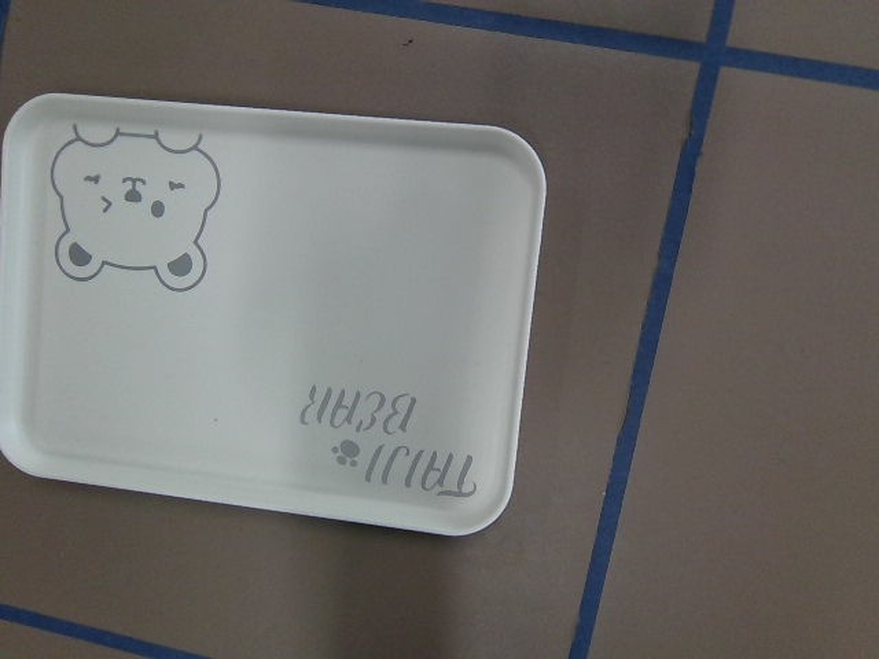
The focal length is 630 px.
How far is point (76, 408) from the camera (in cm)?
37.8
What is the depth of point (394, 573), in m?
0.368
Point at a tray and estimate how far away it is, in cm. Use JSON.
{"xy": [267, 308], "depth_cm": 36.3}
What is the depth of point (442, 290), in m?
0.351
